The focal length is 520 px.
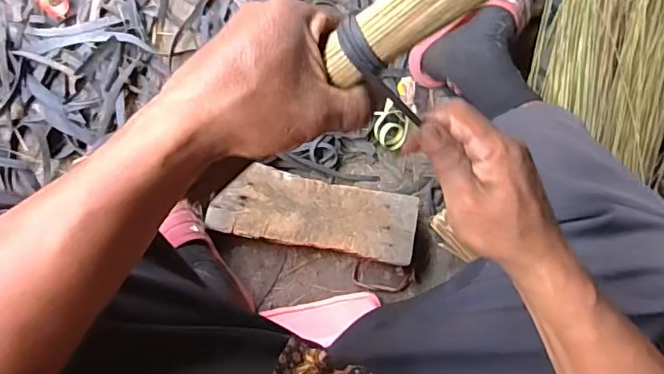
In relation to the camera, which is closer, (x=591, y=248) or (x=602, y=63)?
(x=591, y=248)

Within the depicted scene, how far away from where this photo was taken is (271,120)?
11.16 inches

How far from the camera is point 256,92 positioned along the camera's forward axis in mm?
275

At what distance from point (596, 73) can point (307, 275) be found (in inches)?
21.89

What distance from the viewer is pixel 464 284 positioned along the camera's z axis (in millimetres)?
567

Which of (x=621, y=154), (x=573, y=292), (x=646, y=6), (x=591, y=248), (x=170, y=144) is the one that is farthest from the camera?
(x=646, y=6)

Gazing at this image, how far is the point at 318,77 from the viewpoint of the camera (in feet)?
0.96

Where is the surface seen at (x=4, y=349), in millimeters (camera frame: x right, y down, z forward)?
(-164, 81, 260)

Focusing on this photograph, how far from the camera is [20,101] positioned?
79.0cm

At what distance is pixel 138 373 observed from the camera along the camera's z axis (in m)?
0.43

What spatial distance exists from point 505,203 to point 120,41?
2.137 feet

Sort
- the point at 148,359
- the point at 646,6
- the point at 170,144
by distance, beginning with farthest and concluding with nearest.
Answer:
the point at 646,6 > the point at 148,359 > the point at 170,144

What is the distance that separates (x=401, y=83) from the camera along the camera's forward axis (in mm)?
833

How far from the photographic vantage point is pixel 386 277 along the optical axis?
81.9 cm

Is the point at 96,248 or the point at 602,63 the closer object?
the point at 96,248

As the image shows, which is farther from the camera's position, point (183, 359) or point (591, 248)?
point (591, 248)

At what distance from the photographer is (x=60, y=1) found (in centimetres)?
80.6

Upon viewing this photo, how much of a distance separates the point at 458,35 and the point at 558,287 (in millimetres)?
508

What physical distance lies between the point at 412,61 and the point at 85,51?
50.3cm

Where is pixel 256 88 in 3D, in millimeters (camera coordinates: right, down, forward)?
(-40, -52, 275)

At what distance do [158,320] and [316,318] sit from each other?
0.37 meters

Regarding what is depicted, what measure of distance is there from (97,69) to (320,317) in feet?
1.64

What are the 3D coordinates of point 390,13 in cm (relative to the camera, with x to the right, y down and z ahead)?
(3.2, -9.4, 28.3)
